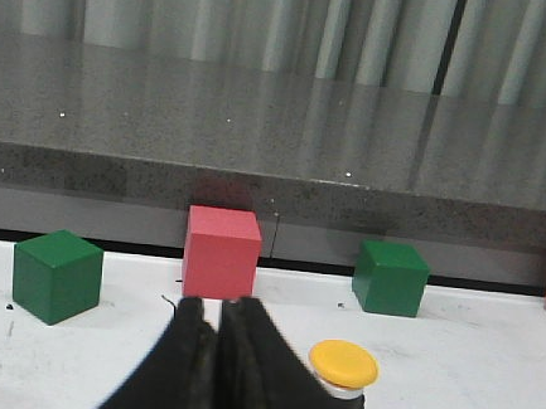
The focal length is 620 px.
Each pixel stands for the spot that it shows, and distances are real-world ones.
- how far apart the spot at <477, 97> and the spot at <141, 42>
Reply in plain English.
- The spot at <477, 97> and the spot at <141, 42> sit about 0.673 meters from each other.
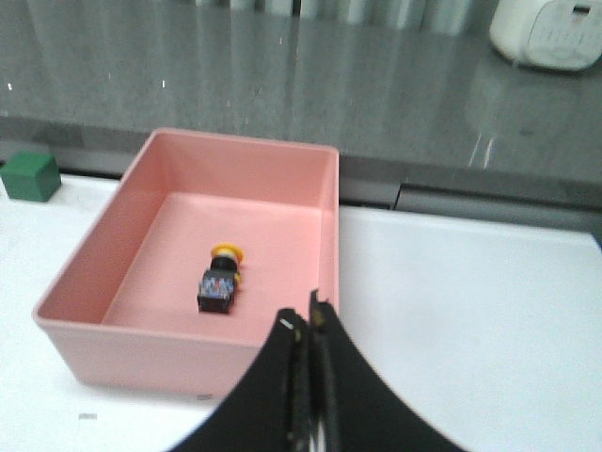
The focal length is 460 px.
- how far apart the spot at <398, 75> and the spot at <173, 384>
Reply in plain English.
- The spot at <398, 75> and the spot at <173, 384> sit about 0.665 meters from each other.
